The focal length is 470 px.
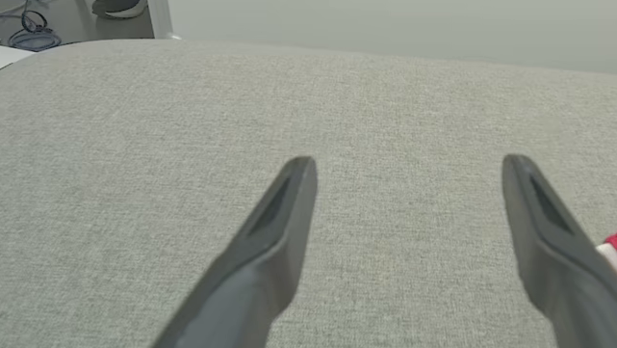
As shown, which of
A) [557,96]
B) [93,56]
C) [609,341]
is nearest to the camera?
[609,341]

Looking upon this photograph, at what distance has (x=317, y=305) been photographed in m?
0.221

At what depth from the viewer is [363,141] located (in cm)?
31.1

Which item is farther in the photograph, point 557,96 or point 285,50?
point 285,50

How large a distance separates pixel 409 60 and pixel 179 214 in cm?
26.3

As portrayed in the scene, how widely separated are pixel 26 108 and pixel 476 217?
322 mm

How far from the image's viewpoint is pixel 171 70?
1.321ft

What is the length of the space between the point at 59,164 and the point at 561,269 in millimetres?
303

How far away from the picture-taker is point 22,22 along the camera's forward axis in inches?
52.29

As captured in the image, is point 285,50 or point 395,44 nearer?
point 285,50

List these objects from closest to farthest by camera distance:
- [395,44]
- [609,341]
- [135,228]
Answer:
[609,341], [135,228], [395,44]

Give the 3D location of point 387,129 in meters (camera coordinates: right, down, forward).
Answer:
(0.055, -0.031, 0.322)

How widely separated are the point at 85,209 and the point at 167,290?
7.8 centimetres

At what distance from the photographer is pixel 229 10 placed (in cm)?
68.8

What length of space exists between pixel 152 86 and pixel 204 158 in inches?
4.33

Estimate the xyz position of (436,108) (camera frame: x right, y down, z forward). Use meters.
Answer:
(0.096, -0.050, 0.342)

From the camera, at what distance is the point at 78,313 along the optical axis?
0.742 feet

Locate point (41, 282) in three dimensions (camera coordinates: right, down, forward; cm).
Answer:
(-12.1, 4.9, 24.0)

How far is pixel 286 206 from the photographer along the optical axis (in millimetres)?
92

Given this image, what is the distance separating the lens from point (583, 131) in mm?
318

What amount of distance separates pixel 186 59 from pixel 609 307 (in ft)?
1.344

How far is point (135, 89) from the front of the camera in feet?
1.239
